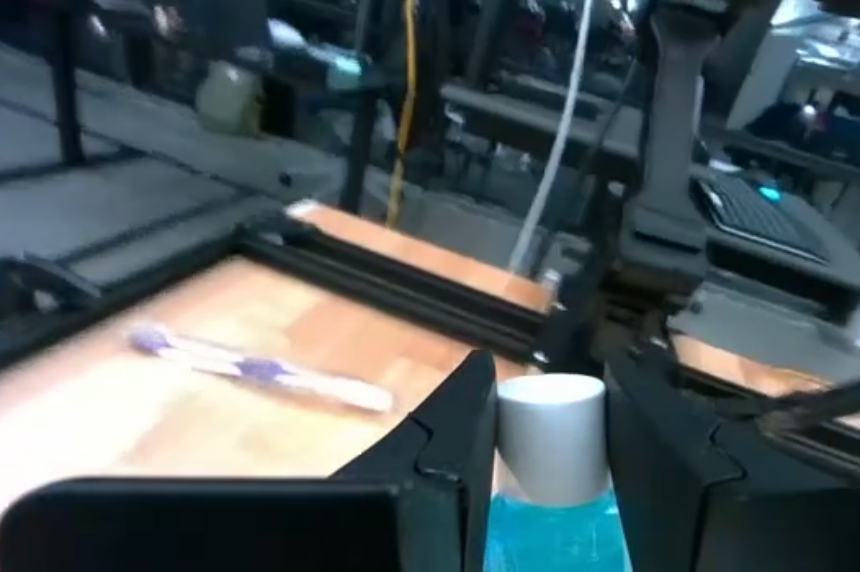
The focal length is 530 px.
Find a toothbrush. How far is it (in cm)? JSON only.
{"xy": [206, 357], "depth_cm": 38.0}
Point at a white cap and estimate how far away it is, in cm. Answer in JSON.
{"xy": [537, 460], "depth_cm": 9.3}
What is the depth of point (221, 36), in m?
1.80
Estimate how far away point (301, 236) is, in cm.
54.5
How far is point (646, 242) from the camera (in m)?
0.41
